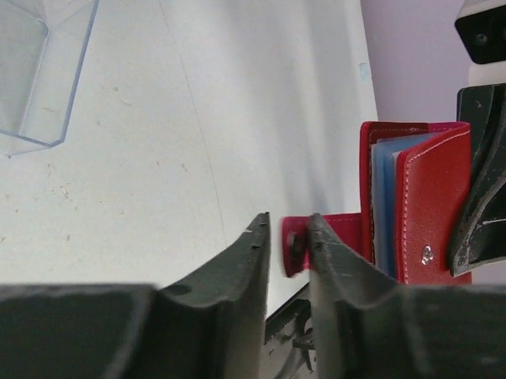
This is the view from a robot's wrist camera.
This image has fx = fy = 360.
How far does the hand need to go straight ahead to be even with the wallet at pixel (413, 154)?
0.016 metres
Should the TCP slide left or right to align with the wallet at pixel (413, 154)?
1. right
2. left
1. right
